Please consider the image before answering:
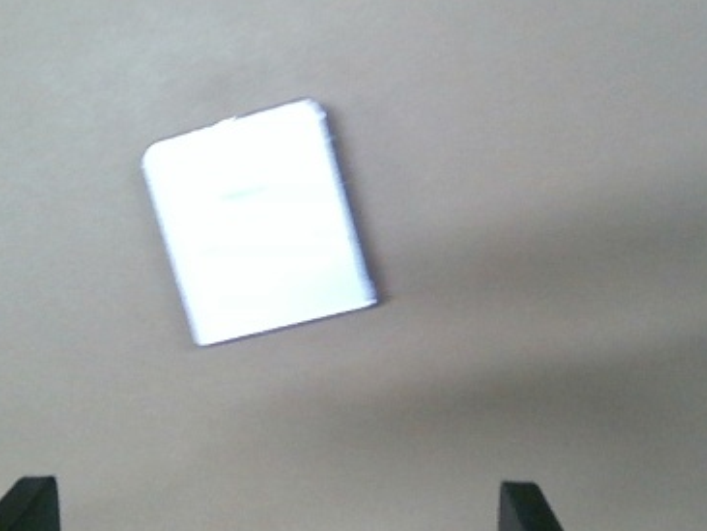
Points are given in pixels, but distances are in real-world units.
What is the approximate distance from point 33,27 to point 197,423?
0.182 metres

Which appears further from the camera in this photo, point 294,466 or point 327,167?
point 294,466

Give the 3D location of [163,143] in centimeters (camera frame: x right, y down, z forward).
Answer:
(-7.9, -5.1, 30.8)

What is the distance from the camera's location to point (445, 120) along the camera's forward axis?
0.299 m

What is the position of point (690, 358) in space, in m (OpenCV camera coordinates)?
(0.136, 0.037, 0.307)

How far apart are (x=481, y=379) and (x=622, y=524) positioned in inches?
3.36

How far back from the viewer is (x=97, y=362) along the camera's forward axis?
0.325 m

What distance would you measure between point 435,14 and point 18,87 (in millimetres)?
177

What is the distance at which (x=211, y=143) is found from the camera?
30.7cm

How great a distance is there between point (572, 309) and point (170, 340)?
168mm

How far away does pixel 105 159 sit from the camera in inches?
12.22

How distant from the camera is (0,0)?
0.303m

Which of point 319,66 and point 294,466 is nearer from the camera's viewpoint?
point 319,66

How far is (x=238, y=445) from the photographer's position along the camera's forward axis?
1.069 feet

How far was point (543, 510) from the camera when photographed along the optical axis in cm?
13.7

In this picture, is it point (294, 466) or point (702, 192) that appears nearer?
point (702, 192)

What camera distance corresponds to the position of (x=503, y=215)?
303 millimetres

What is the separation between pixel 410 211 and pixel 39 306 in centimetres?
16.5

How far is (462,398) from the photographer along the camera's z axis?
316 millimetres

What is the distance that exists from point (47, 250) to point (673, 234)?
0.260 metres

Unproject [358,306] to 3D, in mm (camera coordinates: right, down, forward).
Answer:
(2, 17, 313)
